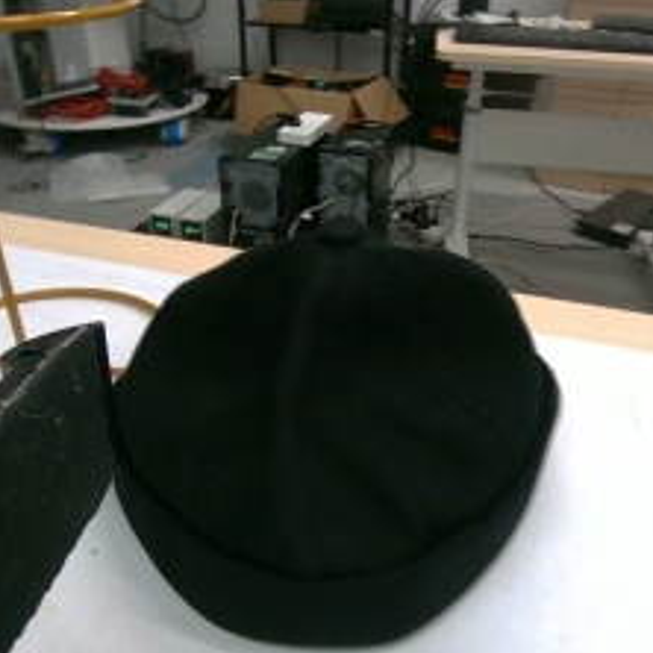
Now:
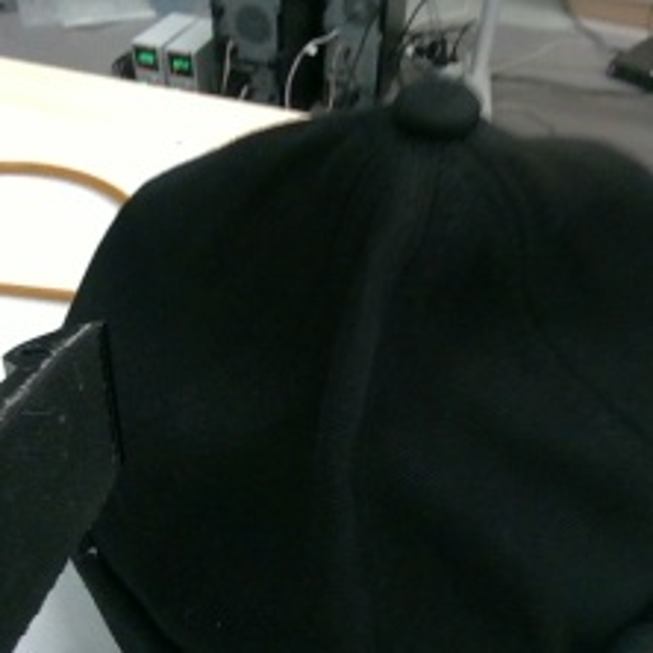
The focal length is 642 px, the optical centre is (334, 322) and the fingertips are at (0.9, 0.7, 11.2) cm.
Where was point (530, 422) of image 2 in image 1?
[407, 406]
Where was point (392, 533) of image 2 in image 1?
[321, 461]
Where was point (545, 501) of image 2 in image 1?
[416, 451]
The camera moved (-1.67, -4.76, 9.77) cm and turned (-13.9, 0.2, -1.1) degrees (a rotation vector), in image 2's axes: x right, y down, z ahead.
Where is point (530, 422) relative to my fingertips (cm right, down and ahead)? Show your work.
Same point in image 1: (407, 406)
Lens distortion: small
Without the rotation = (407, 406) rotated by (13.9, -0.2, 1.1) degrees = (404, 251)
Shift in y = 251 - 422 = -171 px
Pixels from centre = 251 - 322 = -71 px
Depth = (focal length * move down - pixels from centre * move ahead) / shift = (642 * (-4.76) - (-71) * 9.77) / (-171) = (-3055.92 - (-693.67)) / (-171) = -2362.25 / (-171) = 13.8 cm
Right of the camera = (x - centre x) * depth / focal length = (530 - 334) * 13.8 / 642 = 4.2 cm
Down from the camera = (y - centre y) * depth / focal length = (422 - 322) * 13.8 / 642 = 2.1 cm
Offset = (right, down, depth) - fingertips = (4.2, 2.1, 13.8) - (0.9, 0.7, 11.2) = (3.3, 1.4, 2.6) cm
Between the fingers? no
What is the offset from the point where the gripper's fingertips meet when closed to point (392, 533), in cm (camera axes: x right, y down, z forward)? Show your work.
Same point in image 1: (321, 461)
Lens distortion: small
Without the rotation = (321, 461) rotated by (13.9, -0.2, 1.1) degrees = (318, 303)
Shift in y = 303 - 533 = -230 px
Pixels from centre = 303 - 322 = -19 px
Depth = (focal length * move down - pixels from centre * move ahead) / shift = (642 * (-4.76) - (-19) * 9.77) / (-230) = (-3055.92 - (-185.63)) / (-230) = -2870.29 / (-230) = 12.5 cm
Right of the camera = (x - centre x) * depth / focal length = (392 - 334) * 12.5 / 642 = 1.1 cm
Down from the camera = (y - centre y) * depth / focal length = (533 - 322) * 12.5 / 642 = 4.1 cm
Offset = (right, down, depth) - fingertips = (1.1, 4.1, 12.5) - (0.9, 0.7, 11.2) = (0.2, 3.4, 1.3) cm
Between the fingers? no
